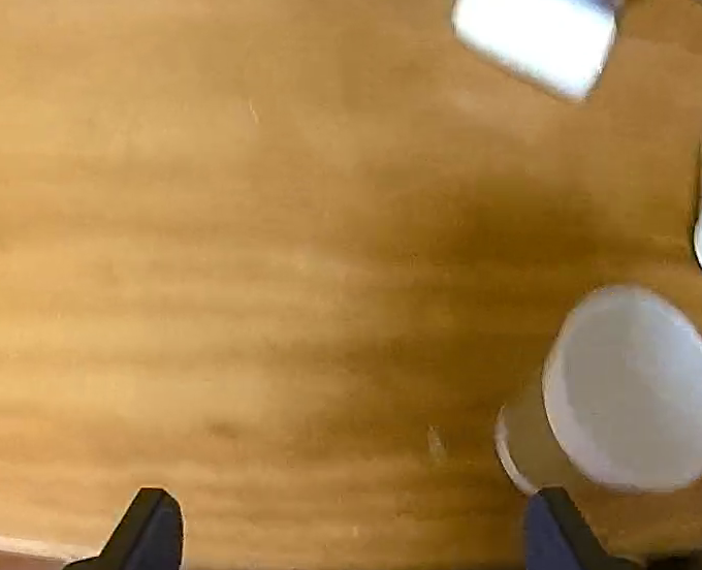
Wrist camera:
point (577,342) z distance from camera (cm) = 19.8
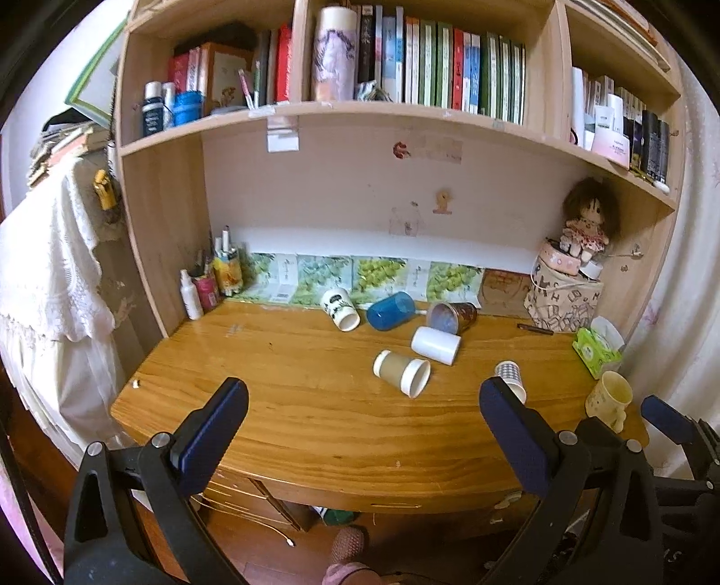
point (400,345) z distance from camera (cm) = 58.1
